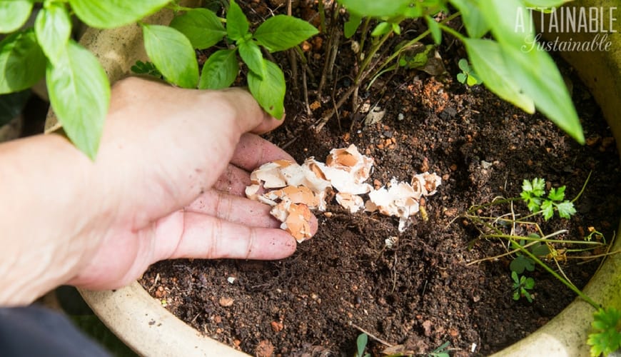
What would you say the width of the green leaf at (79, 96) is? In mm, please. 25 mm
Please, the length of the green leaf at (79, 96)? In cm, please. 5.0 cm
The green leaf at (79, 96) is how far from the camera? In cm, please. 31.4 cm
